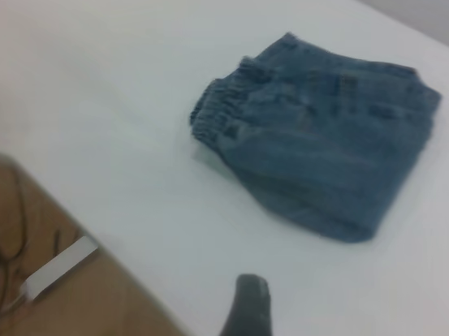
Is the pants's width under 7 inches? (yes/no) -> No
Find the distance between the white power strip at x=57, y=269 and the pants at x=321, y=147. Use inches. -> 13.0 inches
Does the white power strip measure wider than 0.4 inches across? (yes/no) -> Yes
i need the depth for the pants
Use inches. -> 23.4 inches
